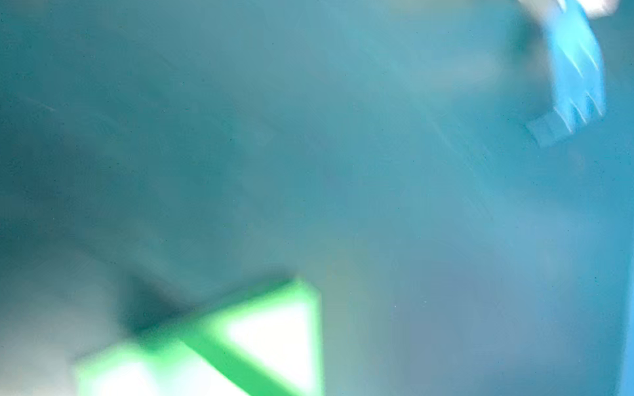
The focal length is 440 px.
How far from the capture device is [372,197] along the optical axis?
22.7 cm

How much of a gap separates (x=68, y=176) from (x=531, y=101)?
348 mm

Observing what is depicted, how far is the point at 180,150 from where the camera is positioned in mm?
146

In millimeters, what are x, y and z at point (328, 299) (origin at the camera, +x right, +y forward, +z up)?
(4, 210, -44)

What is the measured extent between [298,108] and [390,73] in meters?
0.07

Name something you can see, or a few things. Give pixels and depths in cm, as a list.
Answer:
- green paper [248, 370]: 17.6 cm

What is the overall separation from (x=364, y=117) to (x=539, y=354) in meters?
0.31

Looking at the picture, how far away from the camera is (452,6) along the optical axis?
270 millimetres

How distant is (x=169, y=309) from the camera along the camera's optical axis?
0.15m

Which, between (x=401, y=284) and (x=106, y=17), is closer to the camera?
(x=106, y=17)

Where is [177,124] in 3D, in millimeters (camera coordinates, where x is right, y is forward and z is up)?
(-48, 144, 23)

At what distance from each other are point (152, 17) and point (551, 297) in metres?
0.42

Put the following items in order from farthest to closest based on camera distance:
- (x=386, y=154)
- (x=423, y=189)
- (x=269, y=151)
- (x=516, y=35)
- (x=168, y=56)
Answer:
(x=516, y=35), (x=423, y=189), (x=386, y=154), (x=269, y=151), (x=168, y=56)

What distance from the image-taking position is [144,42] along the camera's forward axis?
0.13m

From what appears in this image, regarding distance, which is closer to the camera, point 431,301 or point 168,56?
point 168,56

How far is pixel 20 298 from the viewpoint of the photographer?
0.11 meters

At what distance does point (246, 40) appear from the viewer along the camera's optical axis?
162 millimetres

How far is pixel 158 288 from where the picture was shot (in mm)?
145
